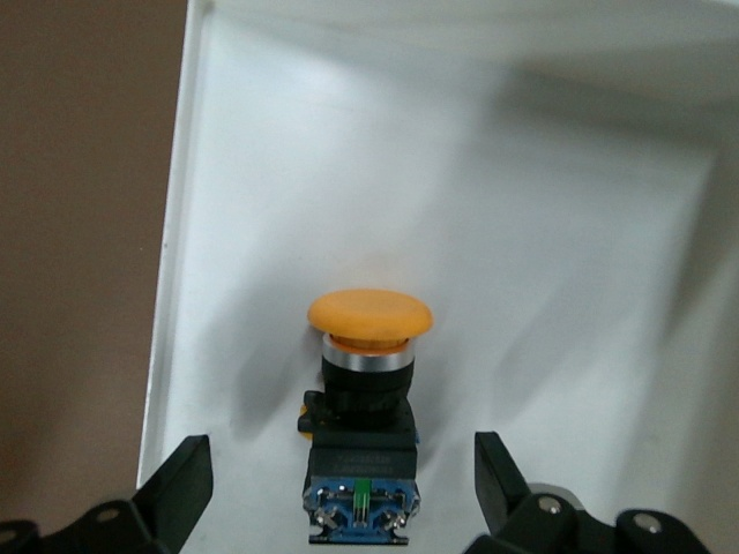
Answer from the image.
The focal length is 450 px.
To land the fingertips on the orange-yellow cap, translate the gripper 0.8 cm to the right, 5.0 cm up and 1.7 cm back.
